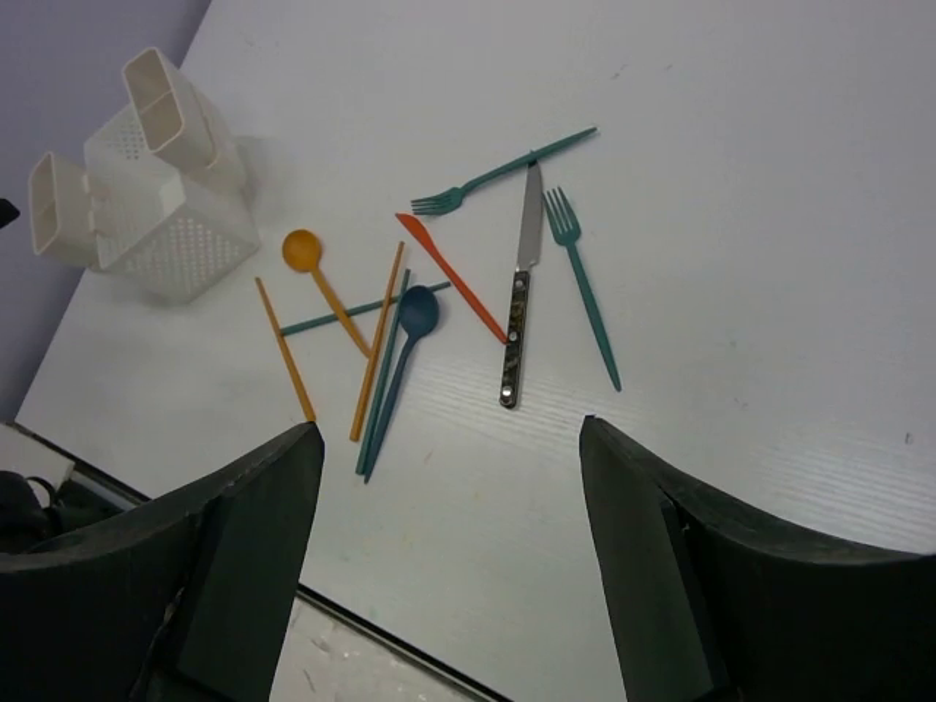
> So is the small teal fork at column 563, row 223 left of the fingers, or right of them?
right
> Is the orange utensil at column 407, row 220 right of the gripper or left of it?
left
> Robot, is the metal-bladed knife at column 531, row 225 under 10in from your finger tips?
no
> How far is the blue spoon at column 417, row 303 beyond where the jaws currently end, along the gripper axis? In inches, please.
11in
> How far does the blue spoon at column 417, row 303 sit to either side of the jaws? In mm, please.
40mm to the left
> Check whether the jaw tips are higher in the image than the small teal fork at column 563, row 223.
no
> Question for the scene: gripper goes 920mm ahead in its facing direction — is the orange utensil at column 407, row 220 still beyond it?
no
